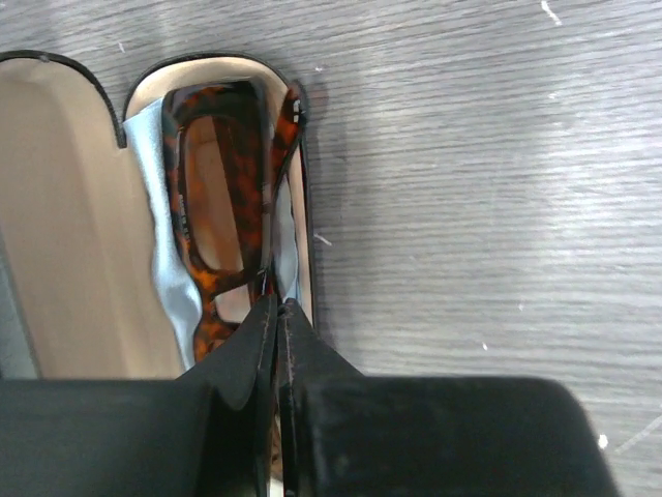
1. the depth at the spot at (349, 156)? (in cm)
15.2cm or so.
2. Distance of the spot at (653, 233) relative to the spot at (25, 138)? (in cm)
17.7cm
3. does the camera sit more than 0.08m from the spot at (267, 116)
Yes
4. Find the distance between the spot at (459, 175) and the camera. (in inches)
It's about 5.8in away.
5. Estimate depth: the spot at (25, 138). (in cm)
10.4cm or so.
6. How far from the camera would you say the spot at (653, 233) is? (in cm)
Around 14.2cm.
